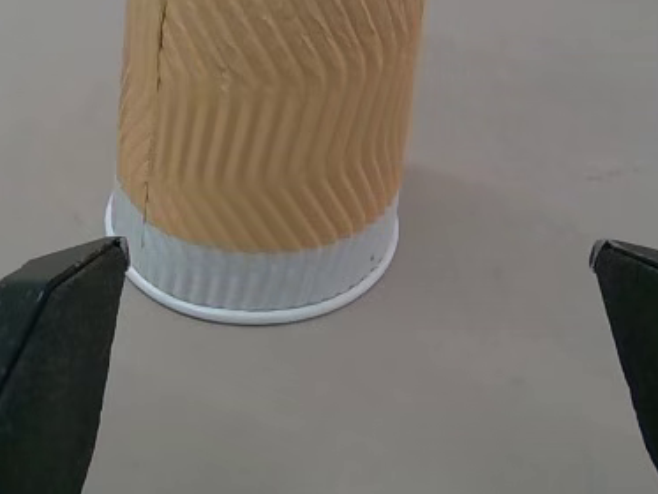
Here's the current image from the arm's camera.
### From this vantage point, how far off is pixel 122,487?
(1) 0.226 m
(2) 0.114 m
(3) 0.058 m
2

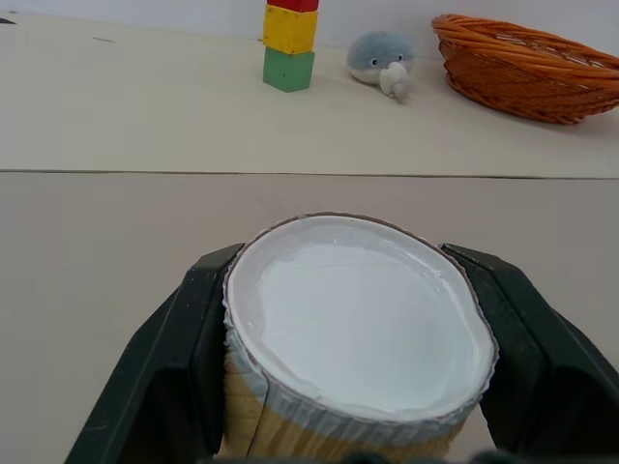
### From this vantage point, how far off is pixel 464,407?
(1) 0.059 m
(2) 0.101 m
1

